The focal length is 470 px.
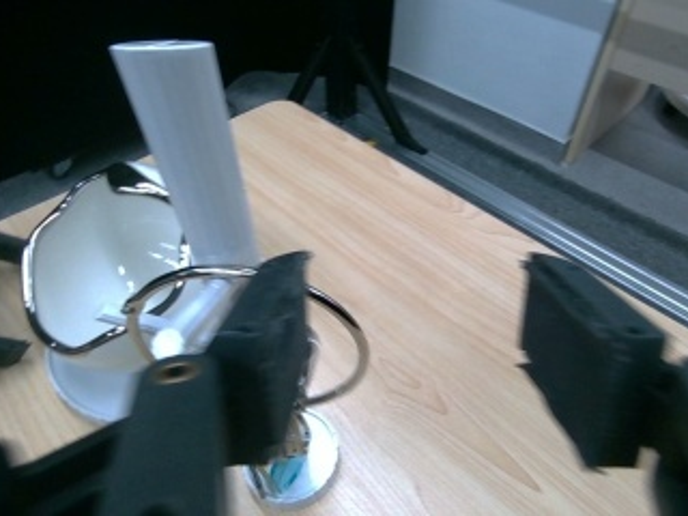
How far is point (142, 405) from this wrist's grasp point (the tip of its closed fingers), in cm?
6.6

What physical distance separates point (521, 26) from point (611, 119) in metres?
0.507

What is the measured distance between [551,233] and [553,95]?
0.445 metres

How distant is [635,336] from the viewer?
0.212 ft

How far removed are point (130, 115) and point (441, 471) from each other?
1550 mm

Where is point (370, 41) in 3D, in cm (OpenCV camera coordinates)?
(9.4, -72.8, 156.7)

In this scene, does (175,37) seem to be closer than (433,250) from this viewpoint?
No

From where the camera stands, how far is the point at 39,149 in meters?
1.396

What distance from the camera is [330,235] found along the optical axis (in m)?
0.431

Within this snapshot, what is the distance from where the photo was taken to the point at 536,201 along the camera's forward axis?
4.543 feet

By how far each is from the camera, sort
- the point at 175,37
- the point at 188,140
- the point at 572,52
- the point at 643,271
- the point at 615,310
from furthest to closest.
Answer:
the point at 175,37
the point at 572,52
the point at 643,271
the point at 188,140
the point at 615,310

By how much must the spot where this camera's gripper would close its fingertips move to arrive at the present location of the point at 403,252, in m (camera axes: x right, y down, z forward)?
(0.037, -0.011, 0.302)

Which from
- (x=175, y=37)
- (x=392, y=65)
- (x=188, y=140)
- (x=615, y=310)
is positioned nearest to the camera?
(x=615, y=310)

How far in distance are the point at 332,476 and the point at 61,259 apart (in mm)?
228

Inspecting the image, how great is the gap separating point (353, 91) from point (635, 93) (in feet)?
3.308

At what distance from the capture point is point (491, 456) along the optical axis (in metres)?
0.290

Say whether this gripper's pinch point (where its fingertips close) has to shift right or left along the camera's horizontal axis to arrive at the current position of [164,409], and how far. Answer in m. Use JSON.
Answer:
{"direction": "left", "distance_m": 0.040}

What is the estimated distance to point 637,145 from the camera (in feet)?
5.031

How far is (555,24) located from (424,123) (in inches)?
21.63

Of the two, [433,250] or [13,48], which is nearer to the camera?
[433,250]

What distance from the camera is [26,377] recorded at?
0.344 m

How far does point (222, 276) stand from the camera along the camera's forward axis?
140 millimetres

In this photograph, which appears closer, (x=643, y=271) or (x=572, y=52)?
(x=643, y=271)

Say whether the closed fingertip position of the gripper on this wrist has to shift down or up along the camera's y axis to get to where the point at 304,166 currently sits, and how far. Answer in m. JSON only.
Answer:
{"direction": "up", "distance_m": 0.104}

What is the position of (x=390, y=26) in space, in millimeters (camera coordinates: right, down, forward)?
(155, -762, 1526)

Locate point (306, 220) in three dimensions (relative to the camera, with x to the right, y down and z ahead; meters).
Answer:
(-0.034, -0.036, 0.446)

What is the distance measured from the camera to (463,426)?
0.304 meters
